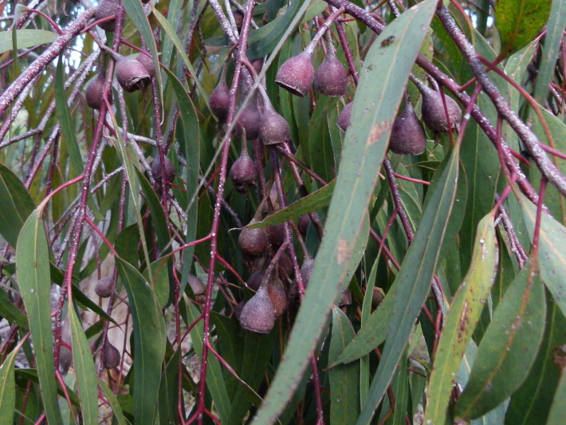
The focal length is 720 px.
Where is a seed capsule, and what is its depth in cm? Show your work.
Pixel: (258, 312)
Edges: (255, 331), (264, 283)
Span in pixels = √((264 − 255)² + (331 − 283)²) = 49 px
Actual span ≈ 1.6 cm
Depth = focal length × actual span / span in pixels = 720 × 1.6 / 49 = 23.5 cm
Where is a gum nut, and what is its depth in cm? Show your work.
Pixel: (407, 133)
Edges: (407, 101), (407, 153)
Span in pixels = 153 − 101 = 52 px
Actual span ≈ 1.5 cm
Depth = focal length × actual span / span in pixels = 720 × 1.5 / 52 = 20.8 cm
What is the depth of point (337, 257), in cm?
15.4
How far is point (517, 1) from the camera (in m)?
0.18
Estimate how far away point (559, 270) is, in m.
0.17
